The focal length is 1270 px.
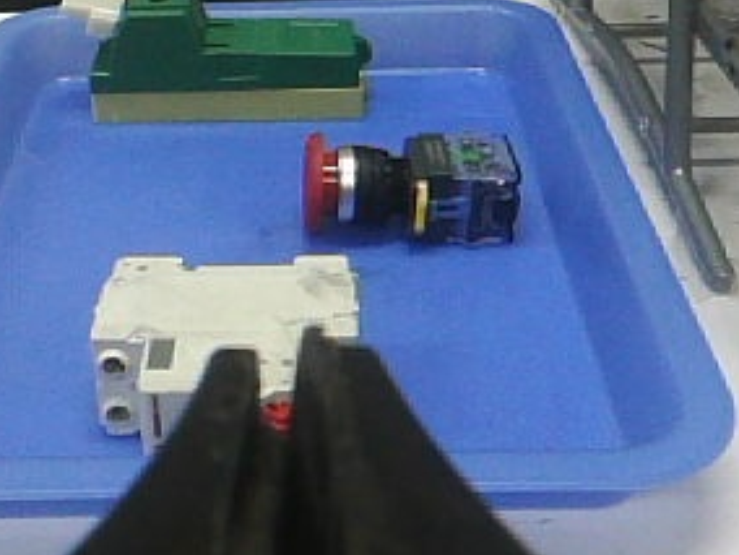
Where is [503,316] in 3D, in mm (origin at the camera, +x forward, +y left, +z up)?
(431, -44, -13)

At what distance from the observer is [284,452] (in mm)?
123

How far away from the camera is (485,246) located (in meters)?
0.467

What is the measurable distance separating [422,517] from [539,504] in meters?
0.267

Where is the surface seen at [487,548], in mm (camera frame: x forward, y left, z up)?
(87, -8, -18)

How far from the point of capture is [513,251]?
46.6cm

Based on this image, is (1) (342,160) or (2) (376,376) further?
(1) (342,160)

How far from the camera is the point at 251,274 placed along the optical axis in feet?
1.279

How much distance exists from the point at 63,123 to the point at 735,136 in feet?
0.945

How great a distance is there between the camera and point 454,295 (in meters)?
0.443

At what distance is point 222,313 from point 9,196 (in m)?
0.167

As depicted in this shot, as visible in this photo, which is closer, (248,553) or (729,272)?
(248,553)

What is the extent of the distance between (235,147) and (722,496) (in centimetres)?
25.4

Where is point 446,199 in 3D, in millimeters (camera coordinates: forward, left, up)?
(457, -27, 28)

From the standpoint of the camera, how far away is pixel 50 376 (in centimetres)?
40.4

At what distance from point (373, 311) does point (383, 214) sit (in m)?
0.045

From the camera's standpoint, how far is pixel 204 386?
4.58 inches

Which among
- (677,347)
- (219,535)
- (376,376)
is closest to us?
(219,535)

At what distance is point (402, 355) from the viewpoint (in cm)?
41.4

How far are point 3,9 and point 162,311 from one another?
0.374 m

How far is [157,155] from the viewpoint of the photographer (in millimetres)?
527

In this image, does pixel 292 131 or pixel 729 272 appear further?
pixel 292 131

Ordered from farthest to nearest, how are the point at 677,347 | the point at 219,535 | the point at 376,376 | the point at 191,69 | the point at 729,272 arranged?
the point at 191,69 > the point at 729,272 > the point at 677,347 > the point at 376,376 > the point at 219,535
